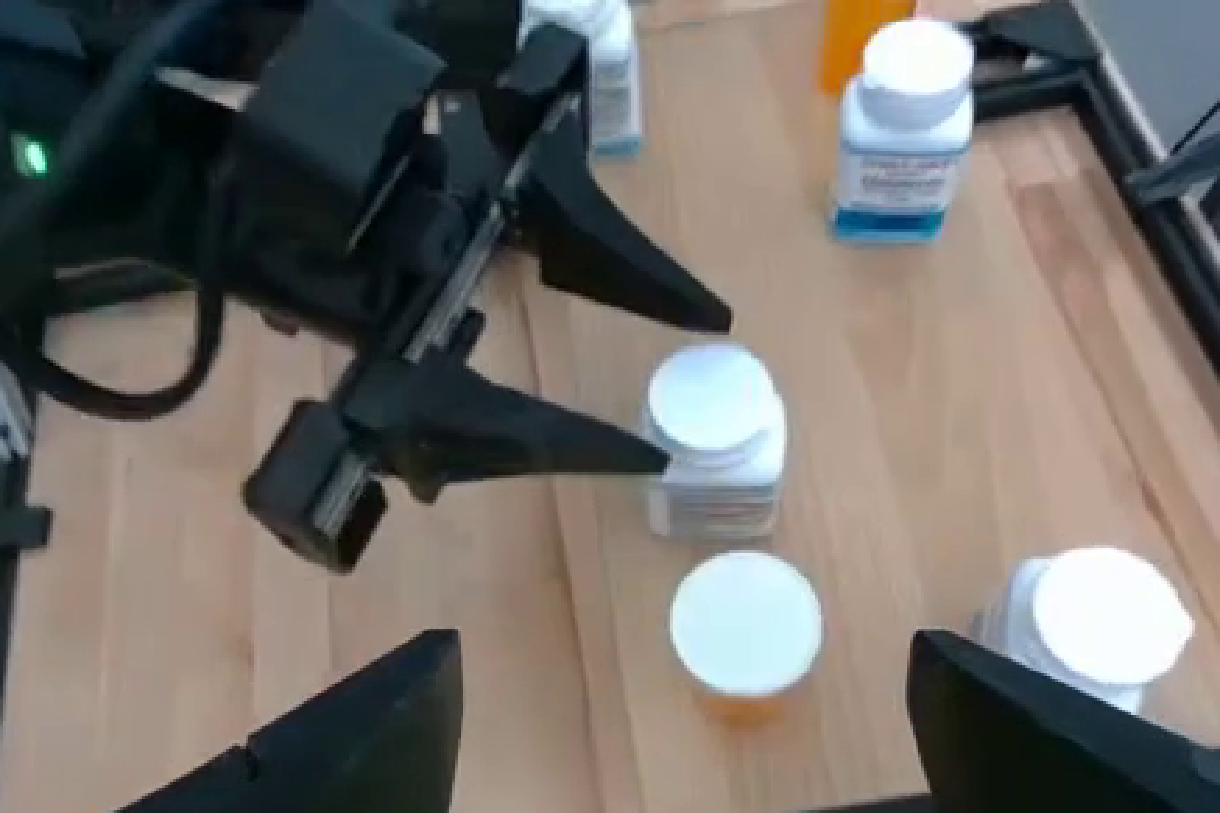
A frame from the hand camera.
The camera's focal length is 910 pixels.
Prompt: Should a rope on the white bottle at [905, 107] be pulled leftwards to centre it in the frame?
Response: yes

Prompt: If the robot was trying to centre the white bottle at [905, 107], did its aim overshoot to the right?
Response: no

